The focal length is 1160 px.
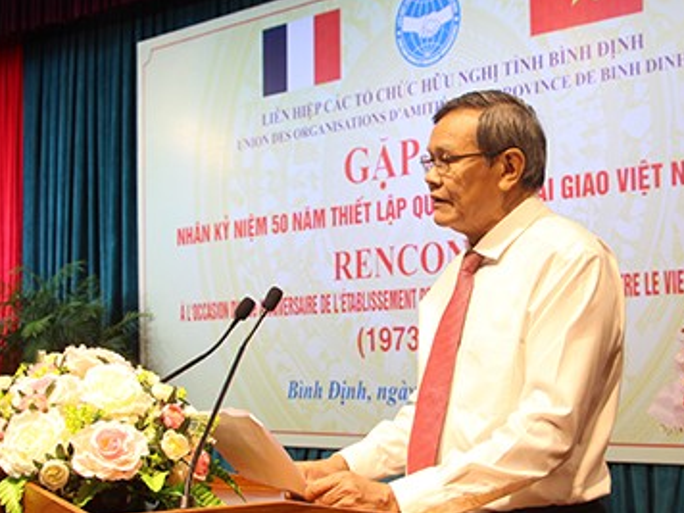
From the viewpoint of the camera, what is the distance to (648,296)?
4.04m

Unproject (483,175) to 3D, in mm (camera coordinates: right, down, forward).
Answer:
(246, -141, 2002)

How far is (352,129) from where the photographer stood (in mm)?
5188

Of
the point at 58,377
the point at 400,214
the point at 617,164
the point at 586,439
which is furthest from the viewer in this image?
the point at 400,214

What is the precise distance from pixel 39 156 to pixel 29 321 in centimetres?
119

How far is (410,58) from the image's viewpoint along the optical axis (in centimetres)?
496

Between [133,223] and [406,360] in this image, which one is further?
[133,223]

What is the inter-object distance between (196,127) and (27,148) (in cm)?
175

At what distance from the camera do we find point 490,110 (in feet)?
6.60

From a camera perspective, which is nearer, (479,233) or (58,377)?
(58,377)

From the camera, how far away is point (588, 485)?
1.87 meters

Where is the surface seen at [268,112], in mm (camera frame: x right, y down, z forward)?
(-353, -694, 5624)

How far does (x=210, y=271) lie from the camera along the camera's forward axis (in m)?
5.86

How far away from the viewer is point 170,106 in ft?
20.3

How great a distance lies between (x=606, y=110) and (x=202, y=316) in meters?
2.51

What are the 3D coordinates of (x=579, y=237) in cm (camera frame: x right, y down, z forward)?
(39, -3, 189)

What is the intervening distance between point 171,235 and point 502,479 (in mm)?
4604

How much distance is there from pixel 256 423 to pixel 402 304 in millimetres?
3459

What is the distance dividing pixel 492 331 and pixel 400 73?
3.23 metres

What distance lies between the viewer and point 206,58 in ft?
19.6

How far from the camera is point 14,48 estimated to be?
24.7 feet

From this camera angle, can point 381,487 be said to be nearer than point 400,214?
Yes

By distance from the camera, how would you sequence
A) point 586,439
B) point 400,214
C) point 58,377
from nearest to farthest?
point 58,377 → point 586,439 → point 400,214
